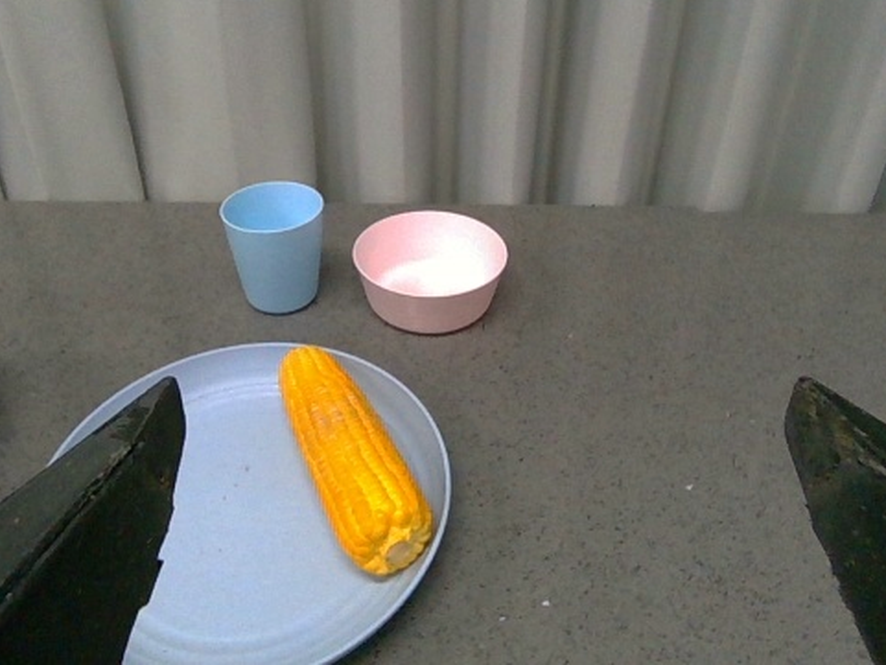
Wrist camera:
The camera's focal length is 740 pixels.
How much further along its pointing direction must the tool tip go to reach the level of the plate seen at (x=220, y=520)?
About 195 mm along the axis.
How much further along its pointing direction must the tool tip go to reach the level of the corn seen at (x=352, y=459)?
About 197 mm along the axis.
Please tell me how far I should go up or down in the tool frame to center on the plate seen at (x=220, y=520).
Go 273 mm down.
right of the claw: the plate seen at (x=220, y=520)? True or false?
False.
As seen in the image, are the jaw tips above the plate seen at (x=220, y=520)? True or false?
True.
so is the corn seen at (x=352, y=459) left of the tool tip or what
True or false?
True.
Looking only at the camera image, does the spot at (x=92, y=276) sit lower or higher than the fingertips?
In the camera image, the spot at (x=92, y=276) appears higher than the fingertips.
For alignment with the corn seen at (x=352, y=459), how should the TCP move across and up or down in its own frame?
Move the gripper 40 mm left and 226 mm down.
